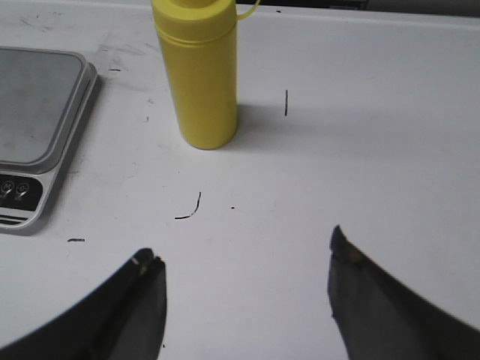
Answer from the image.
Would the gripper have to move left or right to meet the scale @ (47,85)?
That's left.
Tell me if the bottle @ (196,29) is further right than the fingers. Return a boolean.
false
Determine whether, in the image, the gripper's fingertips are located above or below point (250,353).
In the image, the gripper's fingertips are above point (250,353).
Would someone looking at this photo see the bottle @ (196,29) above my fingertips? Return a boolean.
True.
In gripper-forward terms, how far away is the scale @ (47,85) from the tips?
Still 29.0 centimeters.
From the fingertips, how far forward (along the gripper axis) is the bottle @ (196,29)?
17.7 centimeters ahead.
